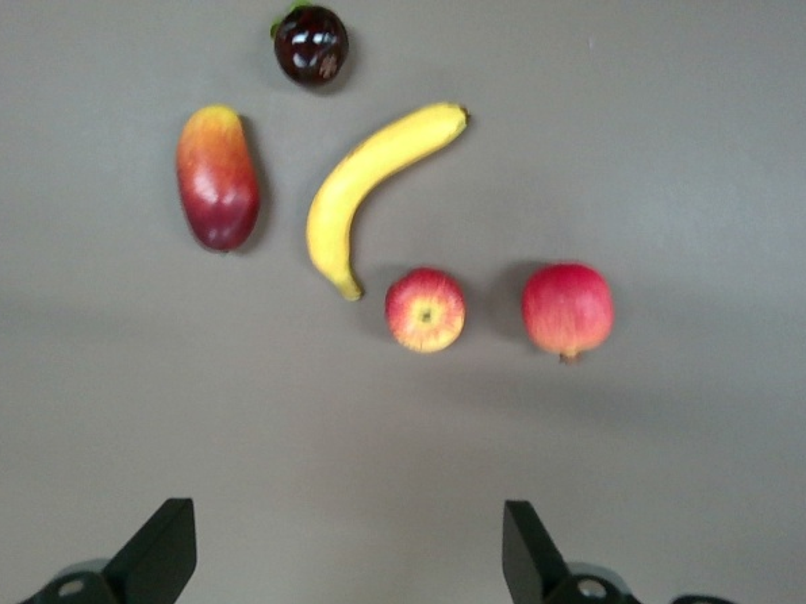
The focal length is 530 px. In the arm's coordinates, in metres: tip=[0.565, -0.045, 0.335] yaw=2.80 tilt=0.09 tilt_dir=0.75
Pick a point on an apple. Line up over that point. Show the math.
Apple: at (423, 310)
Where the gripper would land: (386, 334)
Offset right in the picture ≈ 0.034 m
Offset up in the picture ≈ 0.031 m
Picture right, in the arm's axes = (cos(yaw), sin(yaw)) = (cos(2.80), sin(2.80)) = (-0.942, 0.335)
Picture up, in the arm's axes = (-sin(yaw), cos(yaw)) = (-0.335, -0.942)
Move = offset right × picture right + offset up × picture up = 0.034 × (-0.942, 0.335) + 0.031 × (-0.335, -0.942) = (-0.042, -0.018) m
Target = tip + move = (0.565, -0.045) + (-0.042, -0.018) = (0.523, -0.063) m
Length of the move = √((-0.042)² + (-0.018)²) = 0.046 m
Lined up before moving (within 0.02 m)? 0.046 ≥ 0.02, so no
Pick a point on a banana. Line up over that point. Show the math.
Banana: at (426, 129)
Where the gripper would land: (386, 334)
Offset right in the picture ≈ 0.038 m
Offset up in the picture ≈ 0.179 m
Picture right, in the arm's axes = (cos(yaw), sin(yaw)) = (cos(2.80), sin(2.80)) = (-0.942, 0.335)
Picture up, in the arm's axes = (-sin(yaw), cos(yaw)) = (-0.335, -0.942)
Move = offset right × picture right + offset up × picture up = 0.038 × (-0.942, 0.335) + 0.179 × (-0.335, -0.942) = (-0.096, -0.156) m
Target = tip + move = (0.565, -0.045) + (-0.096, -0.156) = (0.469, -0.201) m
Length of the move = √((-0.096)² + (-0.156)²) = 0.183 m
Lined up before moving (within 0.02 m)? 0.183 ≥ 0.02, so no
